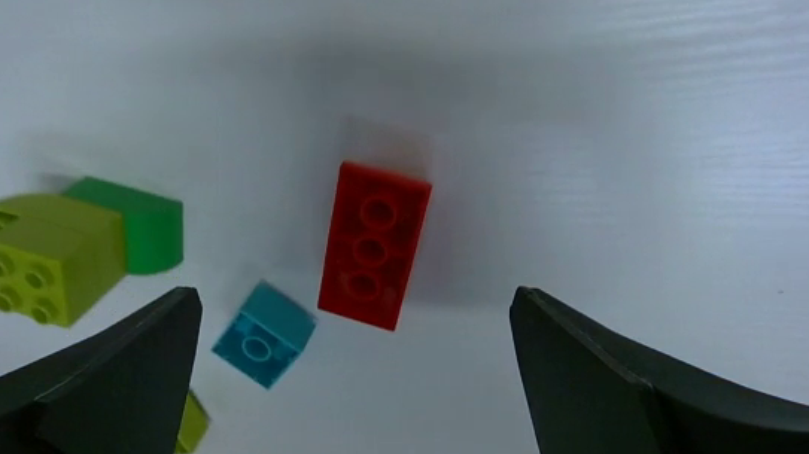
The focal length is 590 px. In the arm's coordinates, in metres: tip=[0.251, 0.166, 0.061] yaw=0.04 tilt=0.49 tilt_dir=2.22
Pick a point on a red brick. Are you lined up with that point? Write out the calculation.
Red brick: pixel (374, 243)
Going straight down, the gripper lands at: (405, 202)
Error right in the image ≈ -0.012 m
Error up in the image ≈ -0.018 m
Image right, in the arm's axes = (cos(yaw), sin(yaw)) = (cos(0.04), sin(0.04)) = (0.999, 0.040)
Image up, in the arm's axes = (-sin(yaw), cos(yaw)) = (-0.040, 0.999)
Move = error right * image right + error up * image up = -0.012 * (0.999, 0.040) + (-0.018) * (-0.040, 0.999) = (-0.011, -0.018) m
New position = tip + move = (0.251, 0.166) + (-0.011, -0.018) = (0.240, 0.148) m
Length of the move = sqrt((-0.011)^2 + (-0.018)^2) = 0.021 m
Lined up (within 0.02 m)? 0.021 >= 0.02, so no
